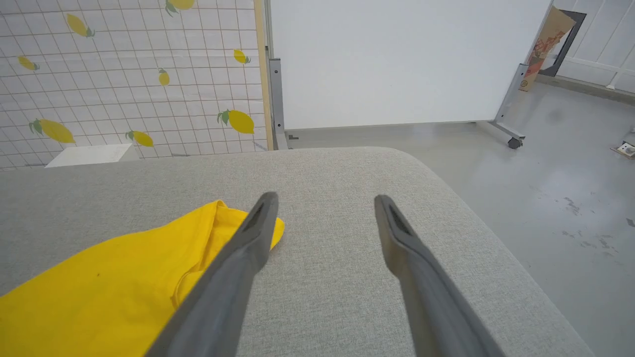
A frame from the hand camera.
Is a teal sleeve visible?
No
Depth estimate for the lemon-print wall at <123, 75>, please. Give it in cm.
Roughly 68.6 cm
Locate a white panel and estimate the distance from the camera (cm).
<397, 59>, 98.3 cm
